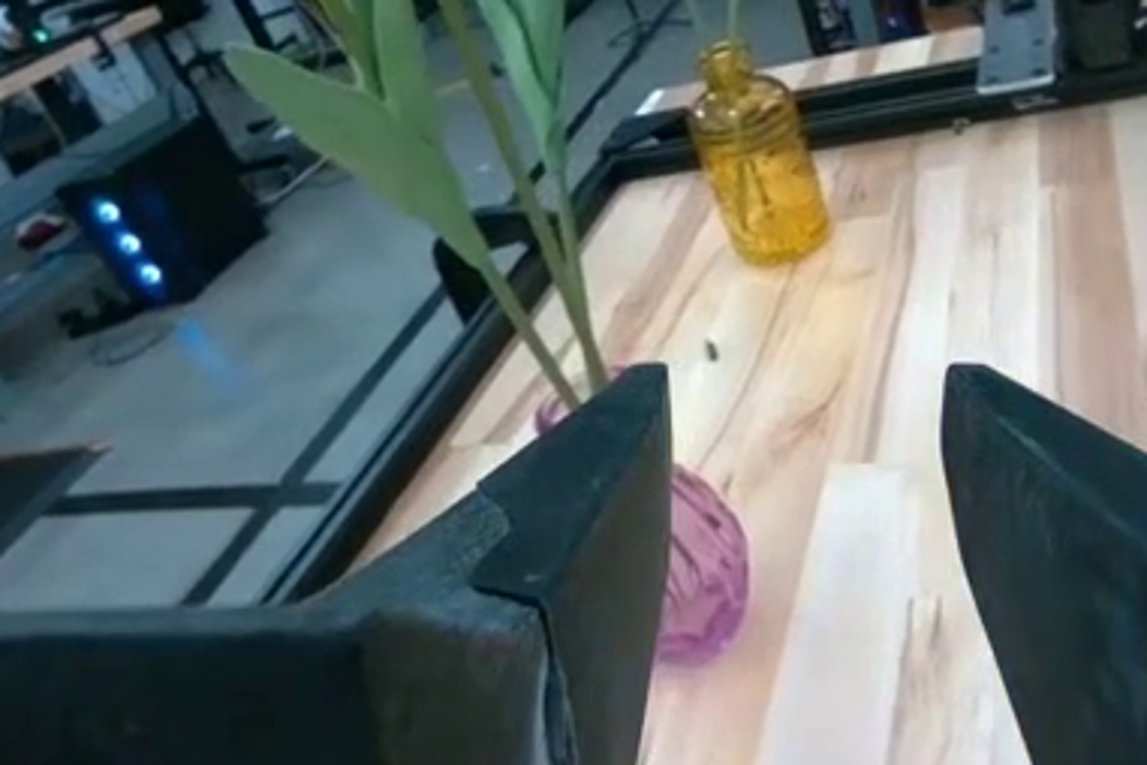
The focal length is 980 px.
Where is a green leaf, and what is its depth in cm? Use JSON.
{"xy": [269, 73], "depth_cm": 20.7}
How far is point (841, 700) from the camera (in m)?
0.326
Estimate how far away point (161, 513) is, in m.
2.231
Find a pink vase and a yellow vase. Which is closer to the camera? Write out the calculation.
Pink vase: pixel (702, 600), depth ≈ 33.7 cm
Yellow vase: pixel (745, 118), depth ≈ 55.8 cm
Depths: 33.7 < 55.8
Answer: pink vase
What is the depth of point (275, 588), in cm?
44.4
